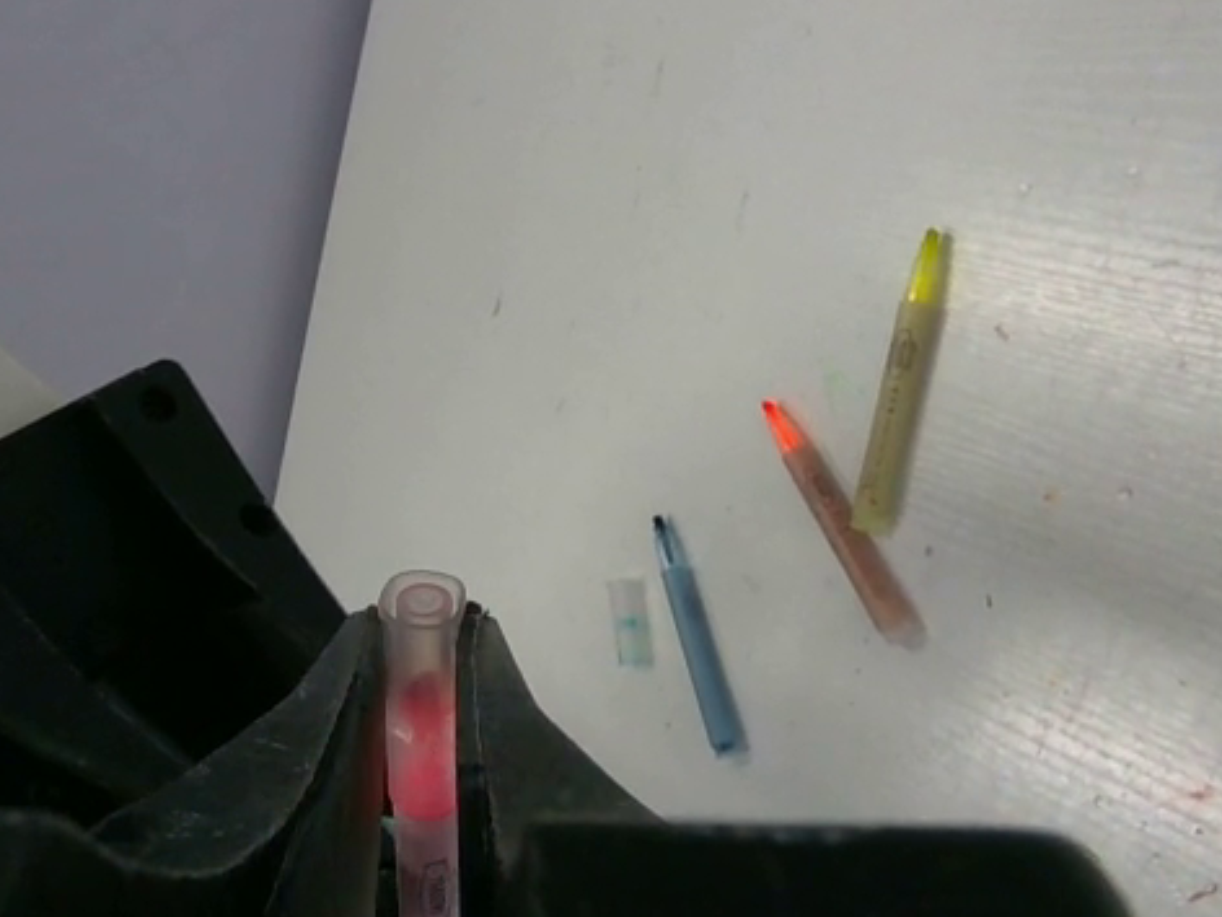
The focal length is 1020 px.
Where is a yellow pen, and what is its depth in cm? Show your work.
Location: (881, 490)
Opposite edges: (871, 531), (938, 230)
Span in pixels = sqrt((938 - 871)^2 + (531 - 230)^2) = 308 px
True span: about 10.6 cm
Distance from the camera = focal length * true span / span in pixels = 1020 * 10.6 / 308 = 35.1 cm
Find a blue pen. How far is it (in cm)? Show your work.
Location: (718, 711)
Opposite edges: (656, 516), (733, 755)
Span in pixels = sqrt((733 - 656)^2 + (755 - 516)^2) = 251 px
True span: about 10.6 cm
Distance from the camera = focal length * true span / span in pixels = 1020 * 10.6 / 251 = 43.1 cm
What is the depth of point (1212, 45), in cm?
28.4
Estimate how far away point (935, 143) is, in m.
0.35
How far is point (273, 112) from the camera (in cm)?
70.5
